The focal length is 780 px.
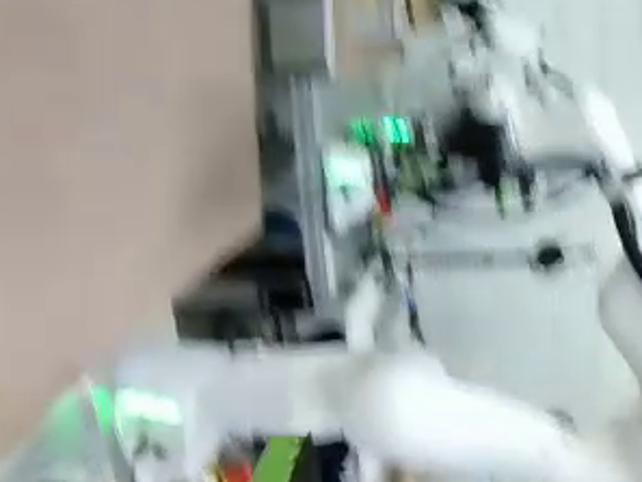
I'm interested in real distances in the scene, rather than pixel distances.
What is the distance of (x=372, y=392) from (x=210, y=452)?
0.24m

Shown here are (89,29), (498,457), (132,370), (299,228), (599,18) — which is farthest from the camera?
(599,18)

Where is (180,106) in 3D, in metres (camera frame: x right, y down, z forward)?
(-0.150, -0.139, 0.813)

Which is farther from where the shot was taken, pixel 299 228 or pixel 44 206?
pixel 299 228

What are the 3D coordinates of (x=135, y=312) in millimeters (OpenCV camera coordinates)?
(-176, 66, 723)

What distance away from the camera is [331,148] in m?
2.04

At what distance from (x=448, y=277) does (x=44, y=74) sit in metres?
2.91

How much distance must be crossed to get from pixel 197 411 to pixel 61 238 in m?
0.37

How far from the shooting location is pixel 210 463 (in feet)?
3.14

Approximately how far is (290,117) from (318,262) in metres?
0.38

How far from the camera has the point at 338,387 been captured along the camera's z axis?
34.69 inches

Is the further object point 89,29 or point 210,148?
point 210,148

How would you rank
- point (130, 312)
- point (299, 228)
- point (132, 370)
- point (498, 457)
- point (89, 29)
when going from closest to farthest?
point (89, 29) < point (130, 312) < point (498, 457) < point (132, 370) < point (299, 228)

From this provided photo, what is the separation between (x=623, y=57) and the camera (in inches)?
114.08

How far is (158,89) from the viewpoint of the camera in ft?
2.52

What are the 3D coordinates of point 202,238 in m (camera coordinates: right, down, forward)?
(-0.134, -0.002, 0.875)

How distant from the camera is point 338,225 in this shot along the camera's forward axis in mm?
2095

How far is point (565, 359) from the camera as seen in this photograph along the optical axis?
333.5cm

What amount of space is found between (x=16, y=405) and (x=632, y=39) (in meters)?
2.89

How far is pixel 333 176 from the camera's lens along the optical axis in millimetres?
2061

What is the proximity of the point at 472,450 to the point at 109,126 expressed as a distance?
0.51 m

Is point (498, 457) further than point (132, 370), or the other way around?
point (132, 370)

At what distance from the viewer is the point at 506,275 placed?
10.773 ft
